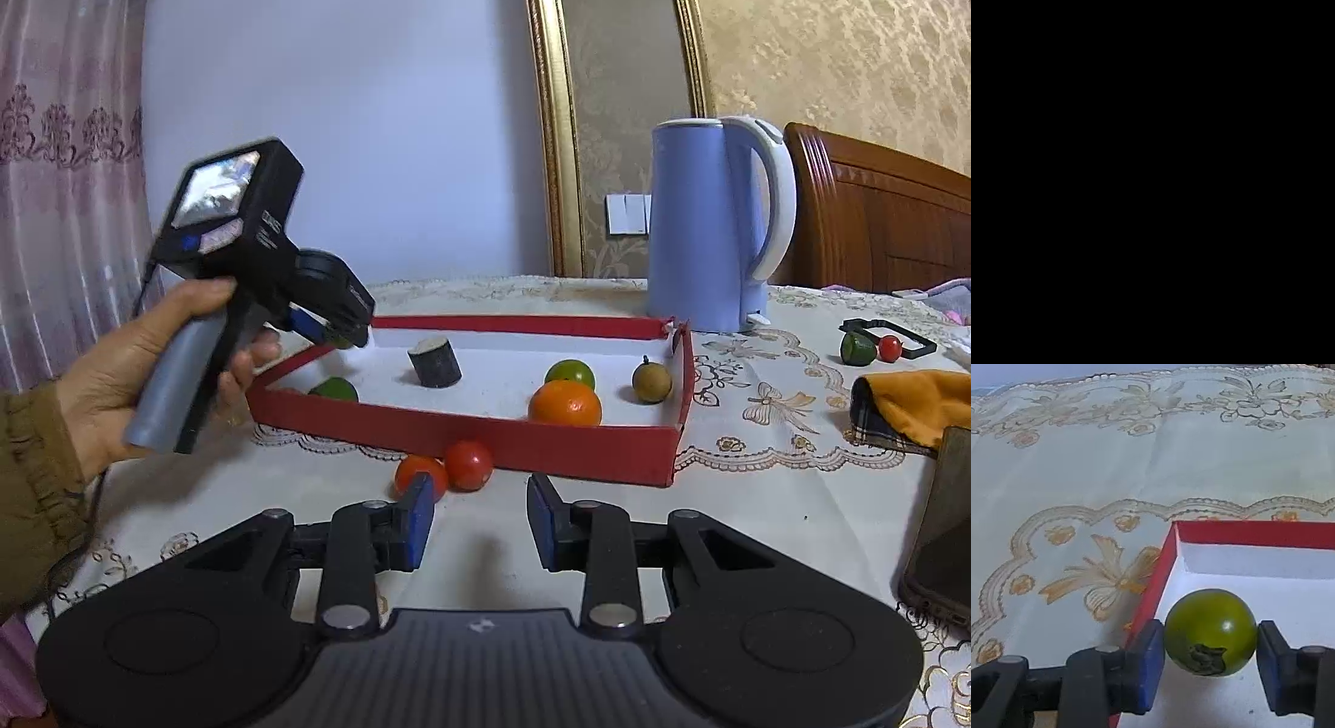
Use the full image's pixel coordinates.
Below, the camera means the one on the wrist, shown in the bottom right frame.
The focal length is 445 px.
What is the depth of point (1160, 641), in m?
0.129
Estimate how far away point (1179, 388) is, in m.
0.486
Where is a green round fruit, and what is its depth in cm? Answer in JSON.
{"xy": [1211, 640], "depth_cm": 13.4}
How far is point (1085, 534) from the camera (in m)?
0.284
